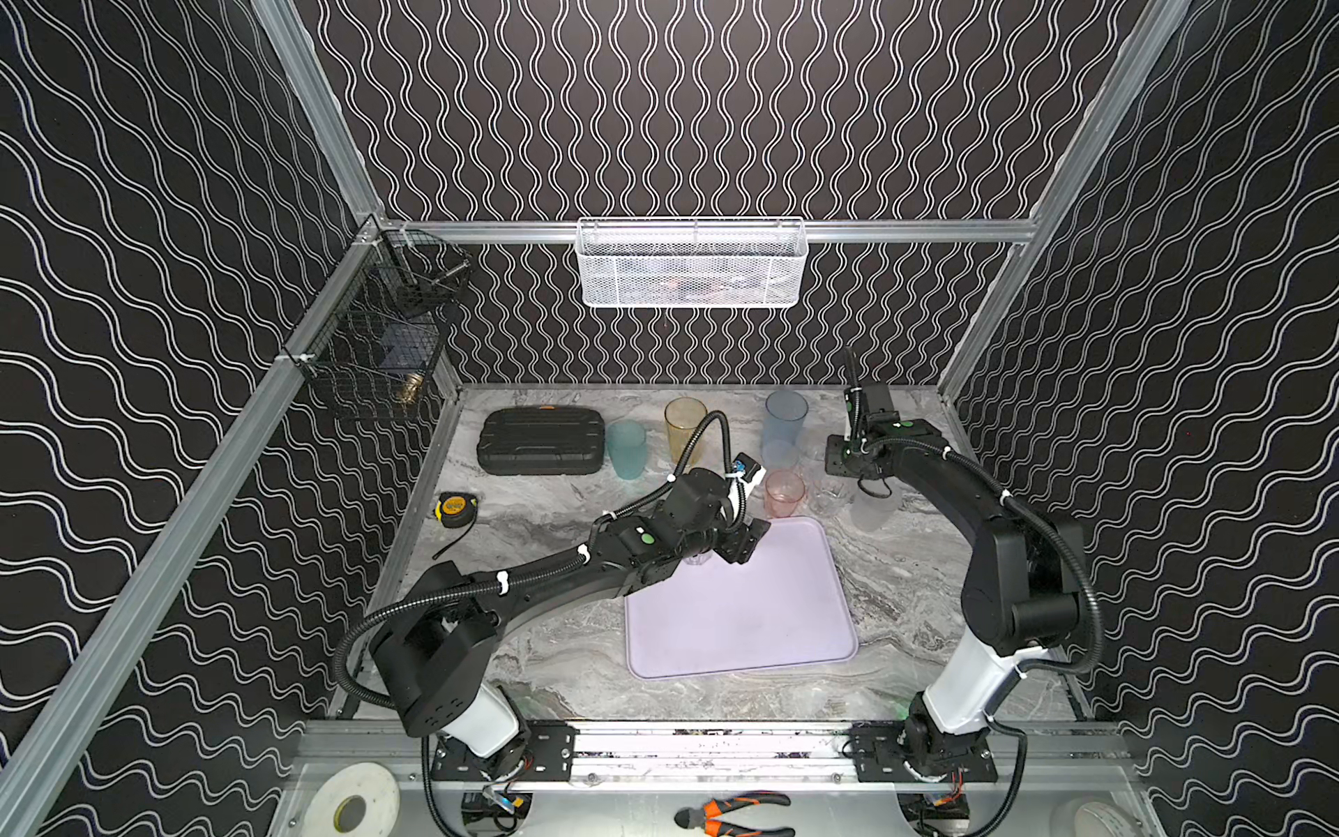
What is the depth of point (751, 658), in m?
0.84
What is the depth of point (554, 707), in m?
0.80
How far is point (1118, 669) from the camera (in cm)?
77.4
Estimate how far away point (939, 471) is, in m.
0.60
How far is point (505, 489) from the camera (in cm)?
106.4
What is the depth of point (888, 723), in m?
0.79
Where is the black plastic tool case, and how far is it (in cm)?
(515, 441), 104.0 cm
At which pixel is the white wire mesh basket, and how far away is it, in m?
(711, 272), 0.622 m
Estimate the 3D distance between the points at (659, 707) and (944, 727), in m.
0.39
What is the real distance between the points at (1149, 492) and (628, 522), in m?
0.72
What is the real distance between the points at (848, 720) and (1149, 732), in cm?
40.1
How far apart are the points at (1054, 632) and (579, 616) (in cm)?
66.6
